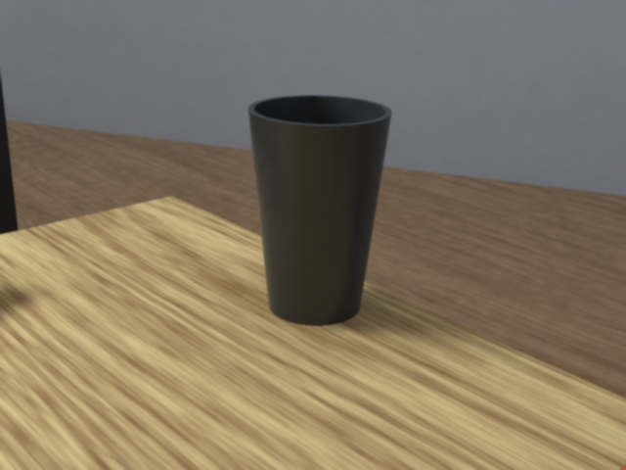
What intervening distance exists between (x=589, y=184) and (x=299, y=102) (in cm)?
347.6

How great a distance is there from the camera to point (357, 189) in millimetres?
398

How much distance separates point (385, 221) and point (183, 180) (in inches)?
39.71

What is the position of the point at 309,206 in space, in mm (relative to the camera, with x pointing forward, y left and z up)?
(395, 2, 14)

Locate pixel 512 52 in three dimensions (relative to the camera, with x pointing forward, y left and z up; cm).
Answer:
(360.1, -88.8, 81.4)

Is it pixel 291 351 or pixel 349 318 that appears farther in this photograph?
pixel 349 318

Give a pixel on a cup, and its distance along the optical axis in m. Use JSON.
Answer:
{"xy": [317, 201], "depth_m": 0.394}

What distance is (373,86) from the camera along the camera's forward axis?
3.87 meters

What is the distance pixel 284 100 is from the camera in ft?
1.43

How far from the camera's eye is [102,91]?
14.447ft

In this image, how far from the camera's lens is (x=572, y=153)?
3.65 meters

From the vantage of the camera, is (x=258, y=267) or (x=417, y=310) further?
(x=258, y=267)

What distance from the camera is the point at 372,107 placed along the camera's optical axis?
429 millimetres

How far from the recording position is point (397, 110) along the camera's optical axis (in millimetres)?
3869

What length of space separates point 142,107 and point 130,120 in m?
0.11

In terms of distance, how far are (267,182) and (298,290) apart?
0.06 metres

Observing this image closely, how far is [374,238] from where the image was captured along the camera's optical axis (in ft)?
10.03
